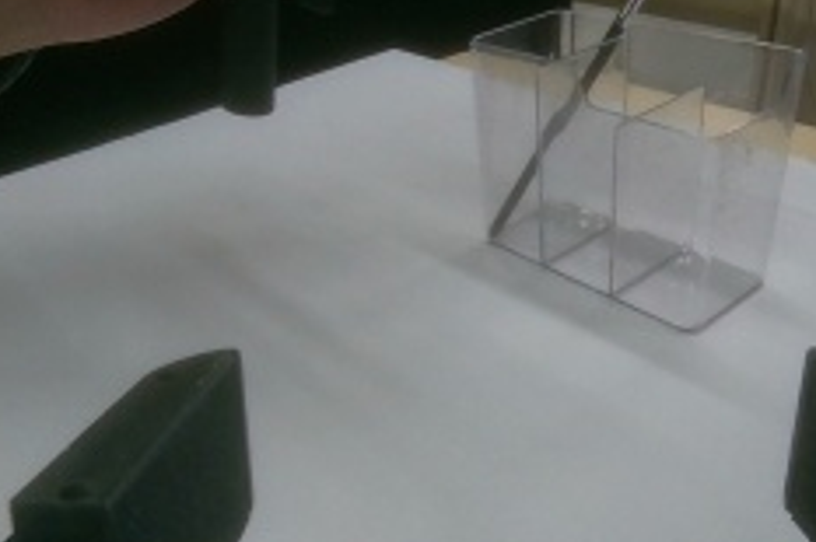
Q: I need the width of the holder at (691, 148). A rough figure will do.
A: about 14 cm
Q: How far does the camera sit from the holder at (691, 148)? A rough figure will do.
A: about 27 cm
